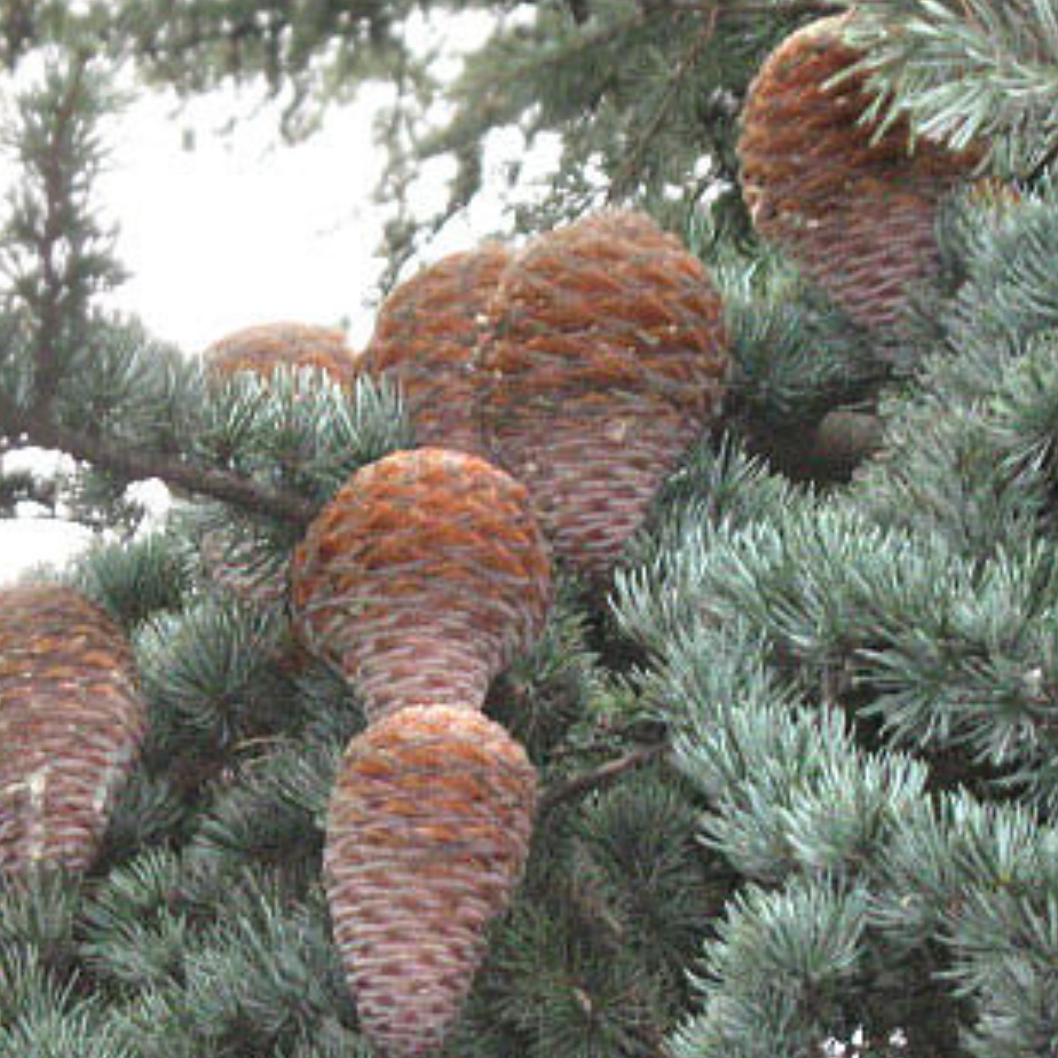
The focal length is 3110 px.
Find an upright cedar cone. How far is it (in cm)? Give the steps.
Location: (599, 376)
Opposite edges: (571, 561), (626, 211)
Span in pixels = √((626 − 571)² + (561 − 211)²) = 354 px
True span ≈ 9.5 cm
Distance = focal length × true span / span in pixels = 3110 × 9.5 / 354 = 83.5 cm
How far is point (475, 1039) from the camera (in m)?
0.760
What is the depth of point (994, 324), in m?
0.813
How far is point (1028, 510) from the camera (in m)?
0.771
